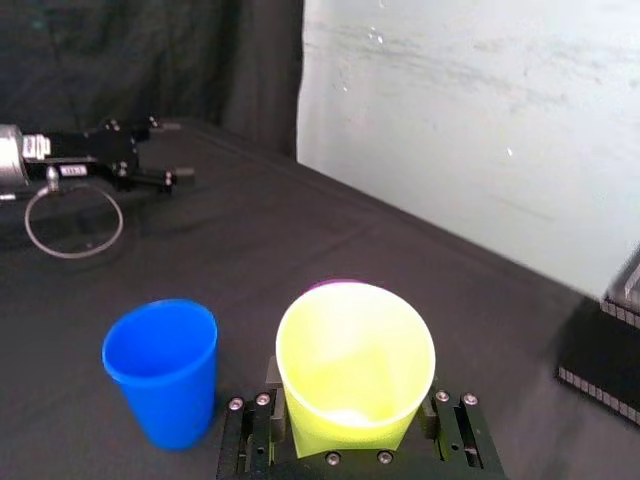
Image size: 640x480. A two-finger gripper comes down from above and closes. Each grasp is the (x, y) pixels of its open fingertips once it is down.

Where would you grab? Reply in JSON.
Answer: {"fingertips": [[92, 394], [235, 350]]}

